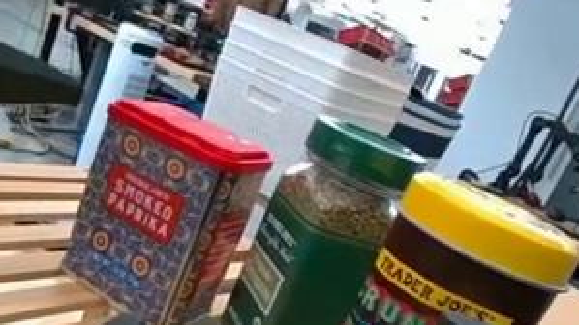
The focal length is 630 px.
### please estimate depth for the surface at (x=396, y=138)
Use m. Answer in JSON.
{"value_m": 1.50}

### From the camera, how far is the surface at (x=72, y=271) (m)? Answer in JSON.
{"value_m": 0.27}

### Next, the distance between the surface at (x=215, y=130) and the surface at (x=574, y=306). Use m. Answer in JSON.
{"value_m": 1.48}

